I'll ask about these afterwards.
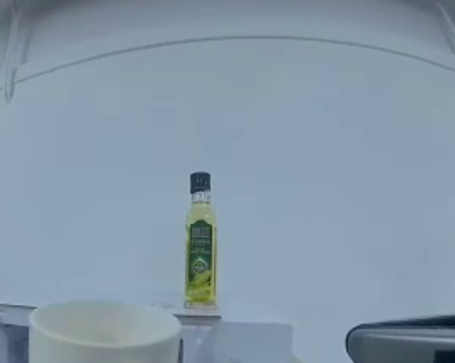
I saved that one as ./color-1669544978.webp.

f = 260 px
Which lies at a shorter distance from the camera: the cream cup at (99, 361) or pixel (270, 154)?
cream cup at (99, 361)
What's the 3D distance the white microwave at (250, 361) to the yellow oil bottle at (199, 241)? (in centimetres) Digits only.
19.4
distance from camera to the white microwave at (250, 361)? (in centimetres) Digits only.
23.0
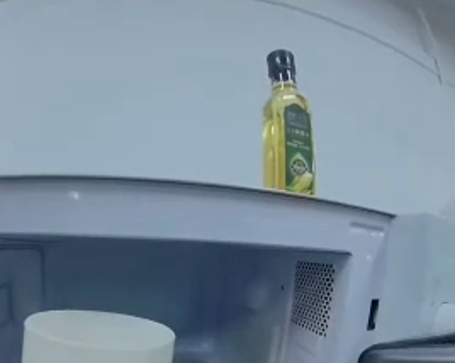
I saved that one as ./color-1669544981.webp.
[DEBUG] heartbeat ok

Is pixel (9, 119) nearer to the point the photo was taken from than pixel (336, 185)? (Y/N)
Y
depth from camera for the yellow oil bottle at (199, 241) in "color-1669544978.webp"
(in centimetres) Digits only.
38.1
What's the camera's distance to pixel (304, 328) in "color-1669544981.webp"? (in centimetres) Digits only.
19.1
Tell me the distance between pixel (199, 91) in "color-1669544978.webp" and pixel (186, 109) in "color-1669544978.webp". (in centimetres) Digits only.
11.4
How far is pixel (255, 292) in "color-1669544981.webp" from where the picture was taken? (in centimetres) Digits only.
27.6
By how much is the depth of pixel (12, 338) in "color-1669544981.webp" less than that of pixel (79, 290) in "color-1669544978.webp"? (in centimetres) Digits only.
68.6
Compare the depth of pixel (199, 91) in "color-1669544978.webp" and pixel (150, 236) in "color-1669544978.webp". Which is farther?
pixel (199, 91) in "color-1669544978.webp"
